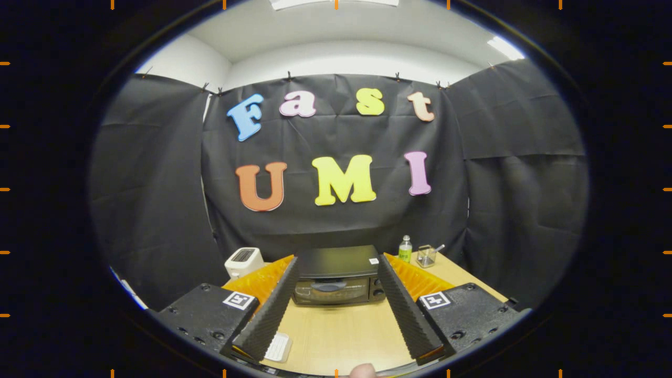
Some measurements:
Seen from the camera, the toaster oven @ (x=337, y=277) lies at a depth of 0.457 meters.
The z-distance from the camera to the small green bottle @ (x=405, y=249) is 0.688 meters.
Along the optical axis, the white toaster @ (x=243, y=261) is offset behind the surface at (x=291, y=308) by 0.101 meters.
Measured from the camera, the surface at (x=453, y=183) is 1.015 meters away.
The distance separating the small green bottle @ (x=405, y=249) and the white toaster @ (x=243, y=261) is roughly 0.696 meters.
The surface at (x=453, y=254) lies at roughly 1.022 meters from the camera.
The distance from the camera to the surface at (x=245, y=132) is 0.949 meters.
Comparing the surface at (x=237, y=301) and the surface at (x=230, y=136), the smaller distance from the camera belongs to the surface at (x=237, y=301).
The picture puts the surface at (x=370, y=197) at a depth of 1.005 meters.
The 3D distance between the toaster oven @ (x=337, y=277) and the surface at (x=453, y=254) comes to 1.057 meters.
